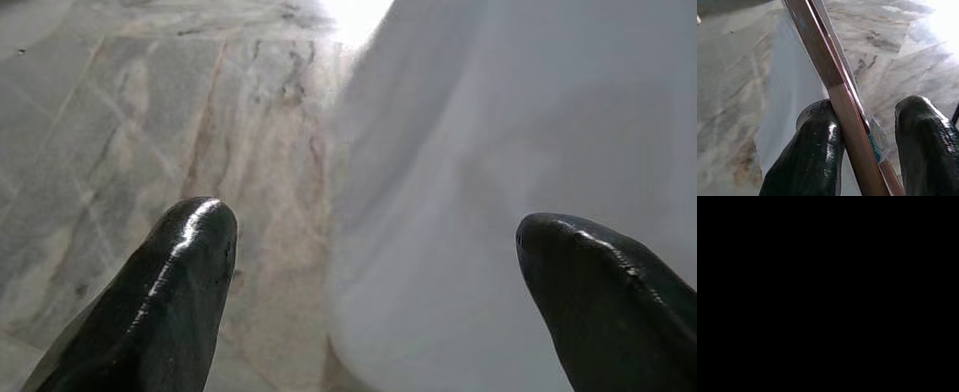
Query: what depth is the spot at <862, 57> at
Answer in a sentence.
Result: The camera sees the spot at <862, 57> at a depth of 129.4 cm.
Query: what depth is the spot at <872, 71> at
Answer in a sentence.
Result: The camera sees the spot at <872, 71> at a depth of 122.9 cm.
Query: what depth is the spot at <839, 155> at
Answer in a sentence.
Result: The camera sees the spot at <839, 155> at a depth of 7.2 cm.
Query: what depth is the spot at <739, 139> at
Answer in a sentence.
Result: The camera sees the spot at <739, 139> at a depth of 103.4 cm.
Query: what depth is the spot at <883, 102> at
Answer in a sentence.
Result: The camera sees the spot at <883, 102> at a depth of 110.8 cm.
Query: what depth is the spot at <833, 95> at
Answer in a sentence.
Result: The camera sees the spot at <833, 95> at a depth of 9.0 cm.
